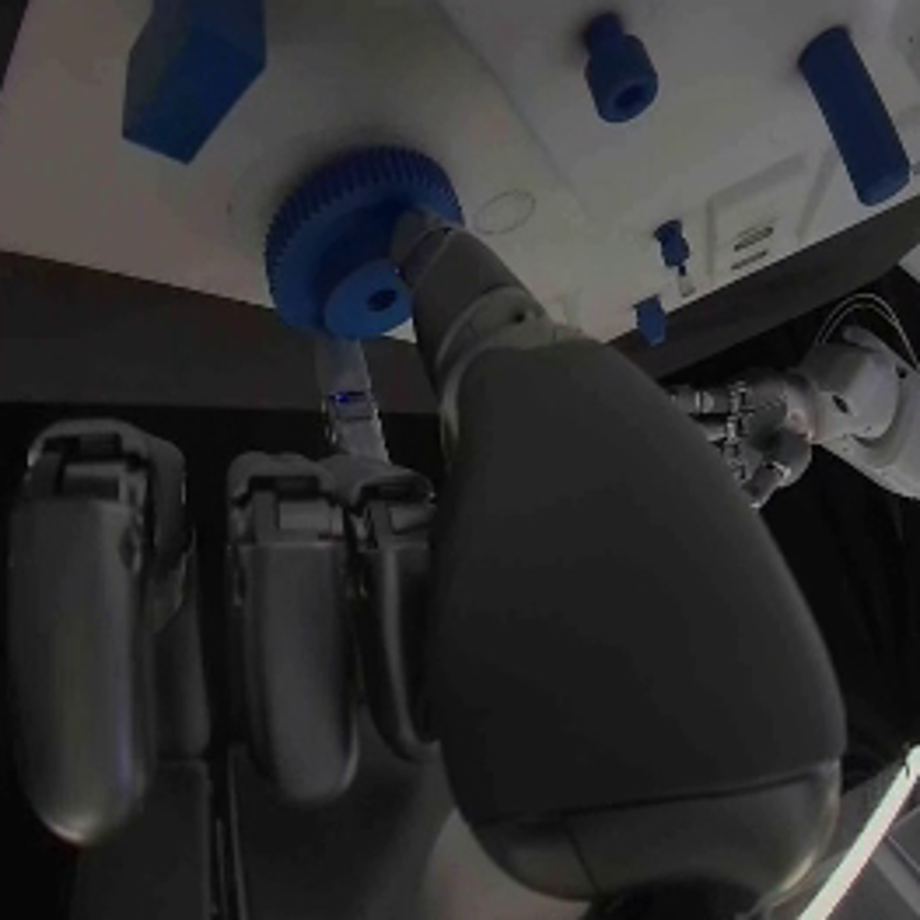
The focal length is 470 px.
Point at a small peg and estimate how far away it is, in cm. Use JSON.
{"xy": [620, 71], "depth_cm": 7.6}
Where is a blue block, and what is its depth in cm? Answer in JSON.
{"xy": [197, 36], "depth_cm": 4.7}
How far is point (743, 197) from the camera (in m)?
0.19
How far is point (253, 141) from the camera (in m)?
0.10
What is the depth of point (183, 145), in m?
0.06
